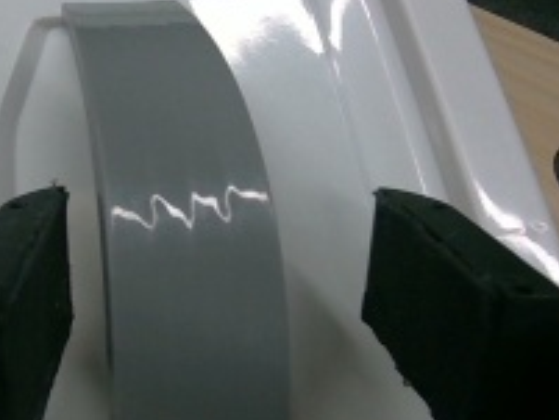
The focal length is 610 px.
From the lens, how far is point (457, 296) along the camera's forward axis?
78mm

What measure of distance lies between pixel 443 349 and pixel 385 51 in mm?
115

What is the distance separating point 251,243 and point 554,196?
0.290m

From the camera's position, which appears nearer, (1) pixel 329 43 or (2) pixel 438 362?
(2) pixel 438 362

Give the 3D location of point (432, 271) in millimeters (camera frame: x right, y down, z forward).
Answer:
(19, 8, 84)

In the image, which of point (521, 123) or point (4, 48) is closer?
point (4, 48)

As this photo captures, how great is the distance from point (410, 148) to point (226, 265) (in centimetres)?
10.0

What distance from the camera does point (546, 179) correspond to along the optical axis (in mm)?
340

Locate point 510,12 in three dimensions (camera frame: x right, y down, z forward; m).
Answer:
(0.487, -0.426, 1.390)

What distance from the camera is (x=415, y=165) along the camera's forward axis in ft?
0.542

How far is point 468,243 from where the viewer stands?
83mm

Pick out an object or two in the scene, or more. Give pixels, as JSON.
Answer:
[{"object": "grey arched handle", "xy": [179, 162]}]

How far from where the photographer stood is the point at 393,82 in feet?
0.573

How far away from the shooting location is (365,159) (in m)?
0.163

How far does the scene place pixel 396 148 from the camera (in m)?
0.167

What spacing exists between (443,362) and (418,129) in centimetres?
9.9

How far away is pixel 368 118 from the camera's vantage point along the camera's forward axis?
0.555 ft
